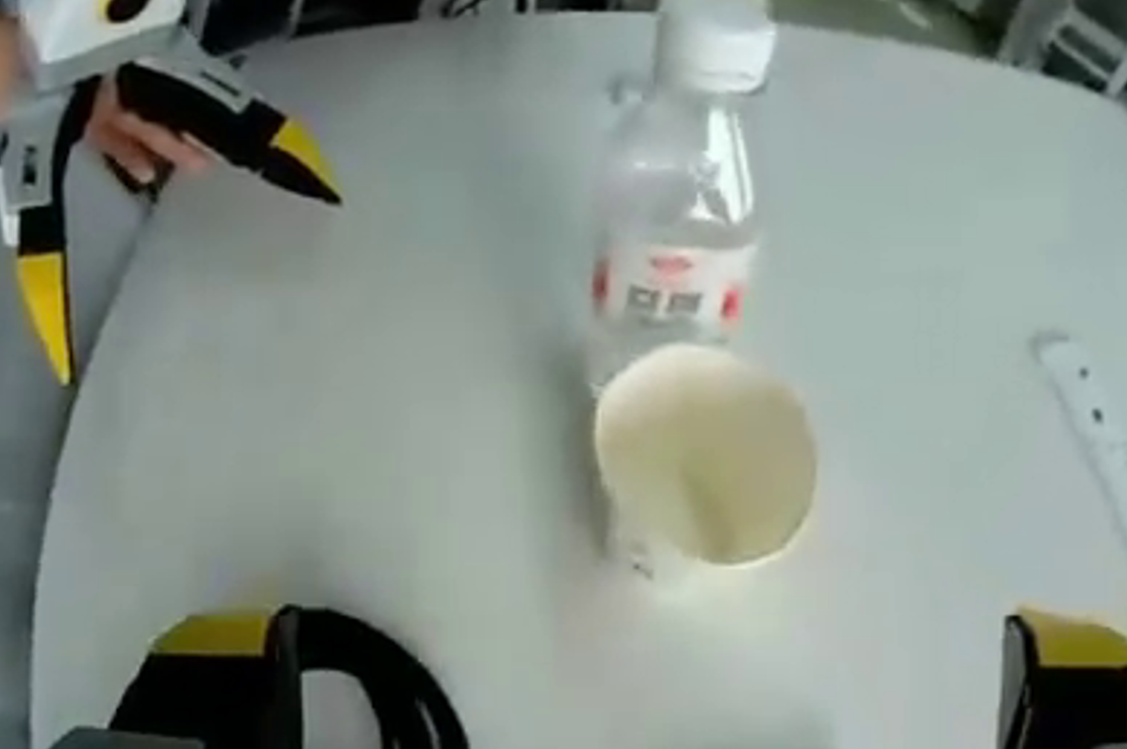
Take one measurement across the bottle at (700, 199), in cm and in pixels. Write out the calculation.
Real size ≈ 4.6 cm
Edges: (606, 190), (753, 205)
Size in the image = √((753 - 606)² + (205 - 190)²) = 148 px
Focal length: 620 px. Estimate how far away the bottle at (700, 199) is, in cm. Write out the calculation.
Distance from the camera = focal length × real size / size in the image = 620 × 4.6 / 148 = 19.3 cm
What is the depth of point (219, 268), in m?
0.301
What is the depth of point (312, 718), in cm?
17.5
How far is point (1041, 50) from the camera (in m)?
2.383
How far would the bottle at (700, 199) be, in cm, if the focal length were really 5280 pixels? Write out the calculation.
Distance from the camera = focal length × real size / size in the image = 5280 × 4.6 / 148 = 164.1 cm
